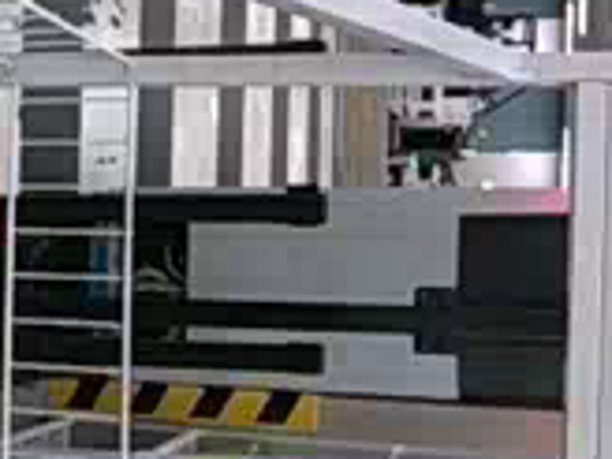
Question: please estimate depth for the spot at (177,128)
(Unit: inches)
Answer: 94.7 in

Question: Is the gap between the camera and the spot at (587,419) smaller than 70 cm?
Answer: Yes

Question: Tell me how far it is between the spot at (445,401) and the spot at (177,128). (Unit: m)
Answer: 1.099 m

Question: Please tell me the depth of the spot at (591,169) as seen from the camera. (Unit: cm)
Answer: 41.4 cm

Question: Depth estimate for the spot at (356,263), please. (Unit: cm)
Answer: 215.0 cm

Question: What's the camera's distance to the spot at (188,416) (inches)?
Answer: 85.9 in

